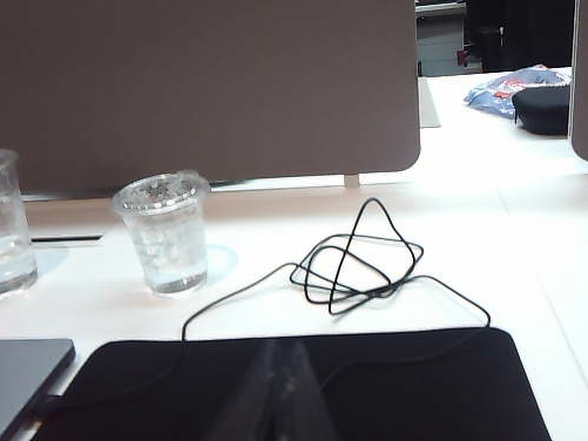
I need to know whether the laptop is less than 30 centimeters from the hand's fingertips.
[A] Yes [B] No
-> B
